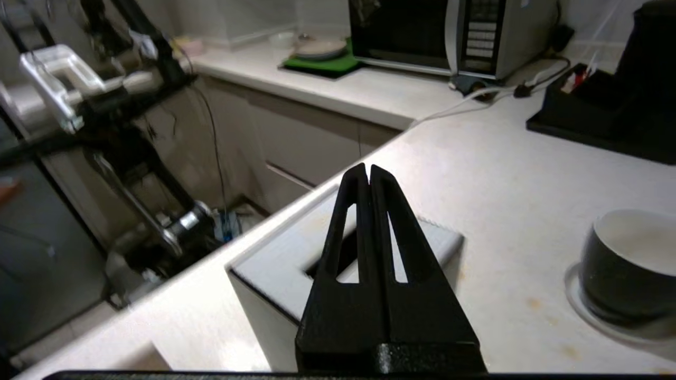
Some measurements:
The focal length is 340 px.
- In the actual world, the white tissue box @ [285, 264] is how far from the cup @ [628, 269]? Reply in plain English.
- Straight line: 298 millimeters.
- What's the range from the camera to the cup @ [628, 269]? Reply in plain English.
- 302 millimeters.
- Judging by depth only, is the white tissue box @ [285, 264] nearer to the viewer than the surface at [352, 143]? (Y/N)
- Y.
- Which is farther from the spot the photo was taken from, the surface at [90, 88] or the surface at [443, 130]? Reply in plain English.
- The surface at [90, 88], I'd say.
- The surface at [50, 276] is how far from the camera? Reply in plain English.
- Its depth is about 1382 millimeters.
